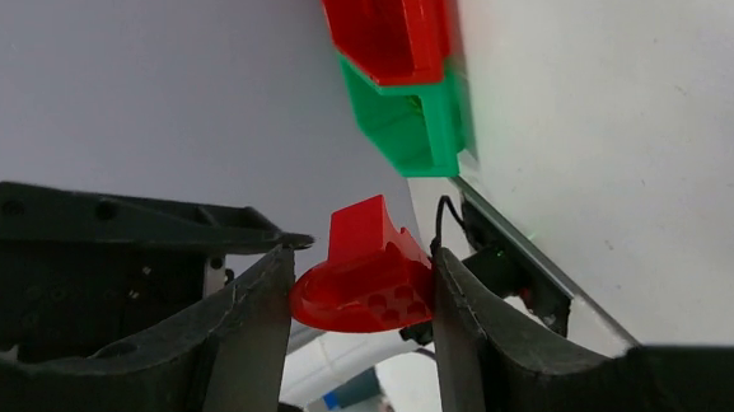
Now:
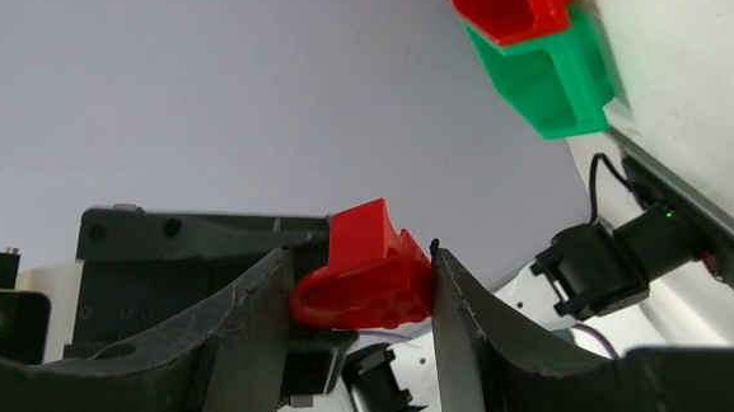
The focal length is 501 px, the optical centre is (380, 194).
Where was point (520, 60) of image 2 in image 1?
[384, 101]
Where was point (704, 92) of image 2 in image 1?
[545, 154]
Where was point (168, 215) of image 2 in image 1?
[99, 196]
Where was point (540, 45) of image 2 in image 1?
[415, 91]
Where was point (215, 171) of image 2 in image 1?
[38, 162]
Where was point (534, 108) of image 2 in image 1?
[395, 147]
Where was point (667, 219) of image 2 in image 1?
[497, 258]
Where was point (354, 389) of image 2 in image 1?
out of view
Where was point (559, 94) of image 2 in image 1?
[417, 138]
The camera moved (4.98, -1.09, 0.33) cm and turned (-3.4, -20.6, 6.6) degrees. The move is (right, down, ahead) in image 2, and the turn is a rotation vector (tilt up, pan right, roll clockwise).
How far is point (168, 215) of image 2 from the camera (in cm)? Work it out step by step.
Same point in image 1: (99, 196)
Lens distortion: small
With the camera's turn undone = (99, 196) rotated by (3.4, 20.6, -6.6) degrees = (303, 186)
Shift in x = 303 − 168 = 135 px
Pixels from centre = 303 − 380 = -77 px
Depth = (focal length × move right − pixels from centre × move ahead) / shift = (501 × 4.98 − (-77) × 0.33) / 135 = (2494.98 − (-25.41)) / 135 = 2520.39 / 135 = 18.7 cm
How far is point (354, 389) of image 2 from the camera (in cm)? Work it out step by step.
Same point in image 1: out of view, so can't triangulate
Depth by eye ≈ 55.0 cm
